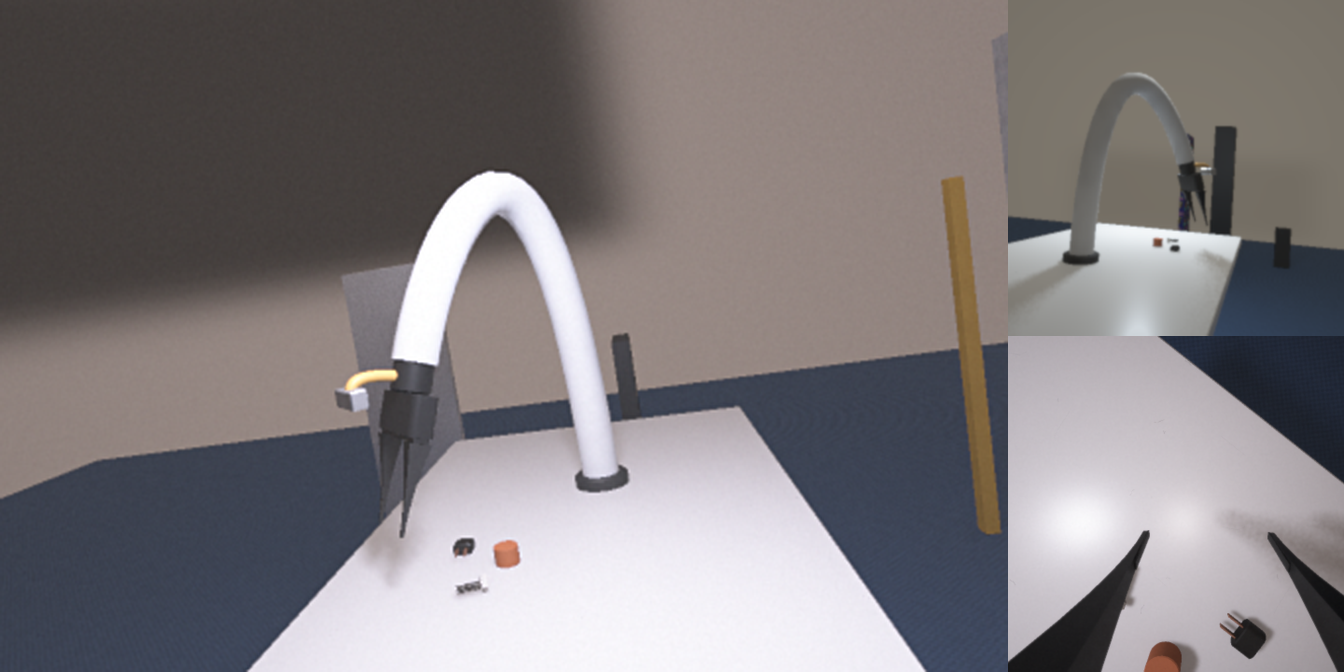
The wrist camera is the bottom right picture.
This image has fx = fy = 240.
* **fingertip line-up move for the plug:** right 3.9 cm and down 11.9 cm
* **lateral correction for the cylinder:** left 3.8 cm
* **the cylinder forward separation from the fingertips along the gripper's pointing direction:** 1.1 cm
